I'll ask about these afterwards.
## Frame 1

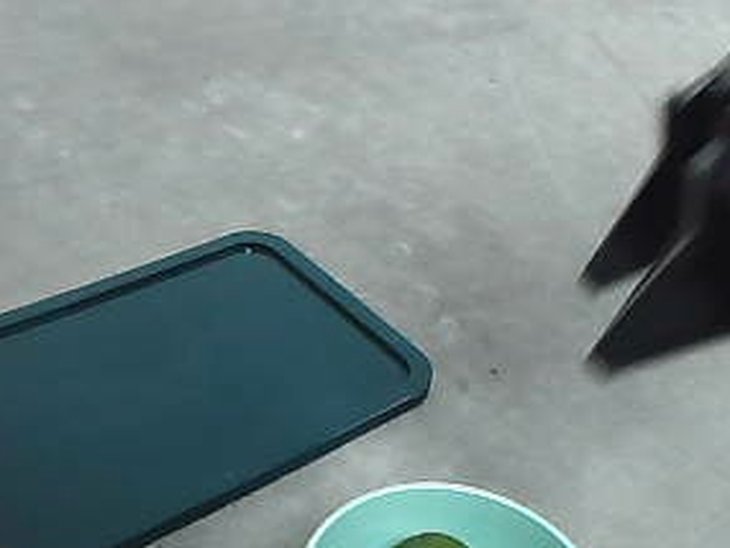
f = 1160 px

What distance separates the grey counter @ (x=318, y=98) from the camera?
The grey counter @ (x=318, y=98) is at a depth of 85.0 centimeters.
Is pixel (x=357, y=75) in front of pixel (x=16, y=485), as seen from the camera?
No
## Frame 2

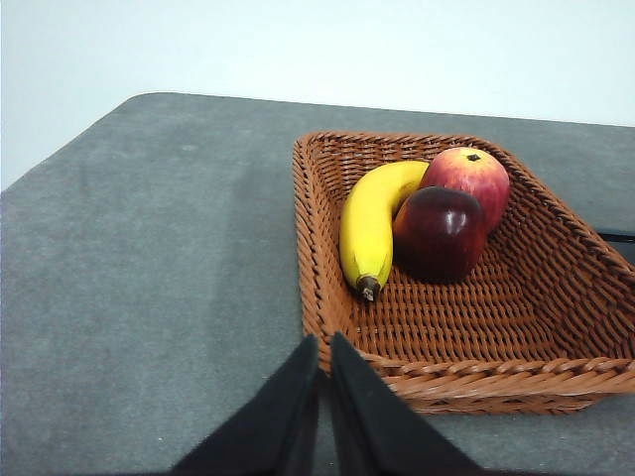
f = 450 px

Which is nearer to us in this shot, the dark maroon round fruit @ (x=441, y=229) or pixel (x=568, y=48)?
Looking at the dark maroon round fruit @ (x=441, y=229) and pixel (x=568, y=48), what sits nearer the lens is the dark maroon round fruit @ (x=441, y=229).
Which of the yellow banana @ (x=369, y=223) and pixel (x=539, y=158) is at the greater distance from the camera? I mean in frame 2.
Comparing pixel (x=539, y=158) and the yellow banana @ (x=369, y=223), the more distant object is pixel (x=539, y=158).
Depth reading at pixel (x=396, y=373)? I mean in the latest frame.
The distance between the lens and pixel (x=396, y=373) is 19.4 centimeters.
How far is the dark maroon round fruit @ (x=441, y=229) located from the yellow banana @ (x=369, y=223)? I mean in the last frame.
The estimated distance from the yellow banana @ (x=369, y=223) to the dark maroon round fruit @ (x=441, y=229) is 5.0 centimeters.
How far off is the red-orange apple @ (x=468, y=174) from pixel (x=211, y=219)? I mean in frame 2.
The vector from pixel (x=211, y=219) to the red-orange apple @ (x=468, y=174) has a length of 22.1 centimeters.
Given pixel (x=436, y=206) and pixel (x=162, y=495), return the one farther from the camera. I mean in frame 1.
For pixel (x=436, y=206) versus pixel (x=162, y=495), the deeper object is pixel (x=436, y=206).
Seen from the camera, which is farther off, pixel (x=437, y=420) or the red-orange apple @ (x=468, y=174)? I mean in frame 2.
For pixel (x=437, y=420) versus the red-orange apple @ (x=468, y=174), the deeper object is the red-orange apple @ (x=468, y=174).
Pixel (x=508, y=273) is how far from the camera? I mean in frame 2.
The depth at pixel (x=508, y=273) is 34.6 centimeters.
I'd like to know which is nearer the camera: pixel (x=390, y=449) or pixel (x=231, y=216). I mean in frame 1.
Of pixel (x=390, y=449) and pixel (x=231, y=216), the one in front from the camera's view is pixel (x=390, y=449).
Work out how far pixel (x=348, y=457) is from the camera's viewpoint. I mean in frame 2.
The distance from the camera to pixel (x=348, y=457) is 9.4 centimeters.
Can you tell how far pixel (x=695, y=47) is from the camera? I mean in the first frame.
The range from the camera to pixel (x=695, y=47) is 101.5 centimeters.
